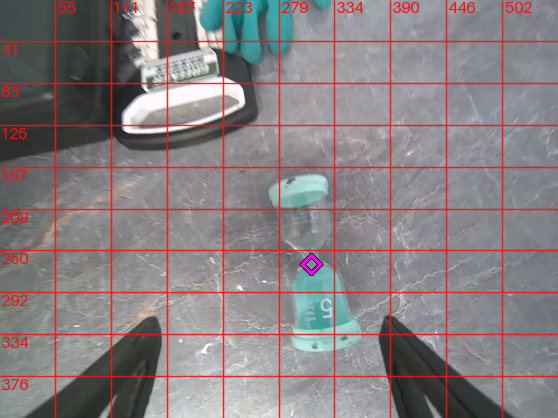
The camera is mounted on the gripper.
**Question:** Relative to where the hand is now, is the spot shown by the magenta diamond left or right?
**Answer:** right

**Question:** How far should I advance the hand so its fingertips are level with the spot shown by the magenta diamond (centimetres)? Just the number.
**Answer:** 6.1

